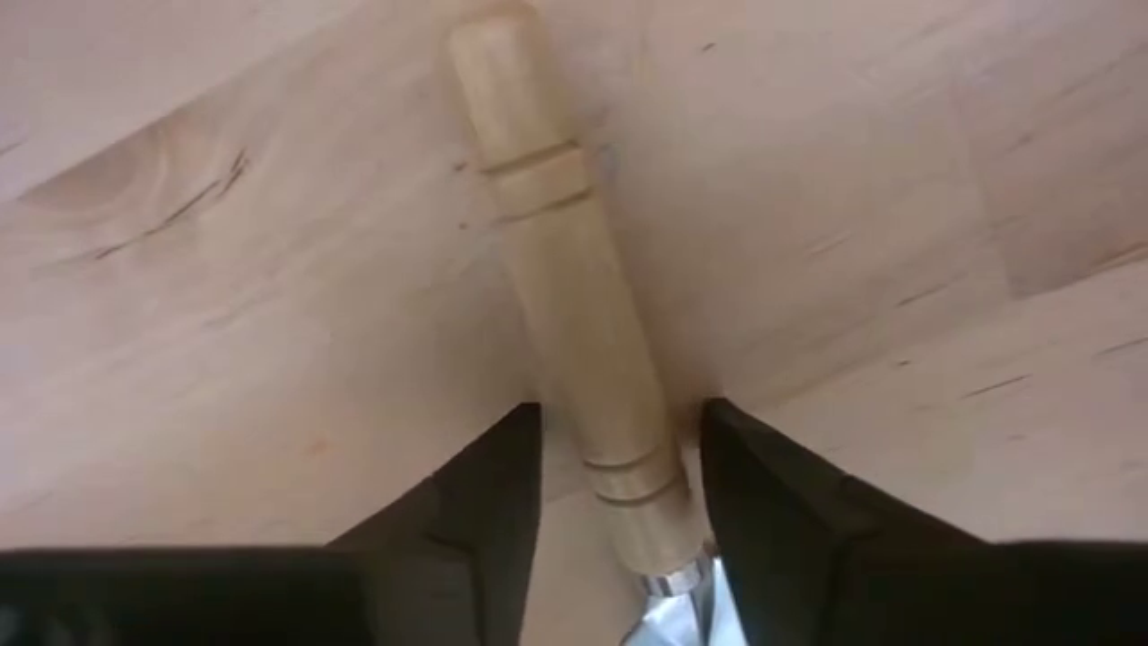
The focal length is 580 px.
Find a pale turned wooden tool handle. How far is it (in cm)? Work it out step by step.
Position in the image: (560, 253)
Endpoints: (524, 309), (623, 278)
Apparent size = sqrt((623 - 524)**2 + (309 - 278)**2) = 104 px
True size ~ 1.6 cm
Depth = focal length * true size / apparent size = 580 * 1.6 / 104 = 8.9 cm
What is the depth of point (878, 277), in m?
0.102
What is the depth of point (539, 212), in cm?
8.5
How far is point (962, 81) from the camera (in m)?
0.094
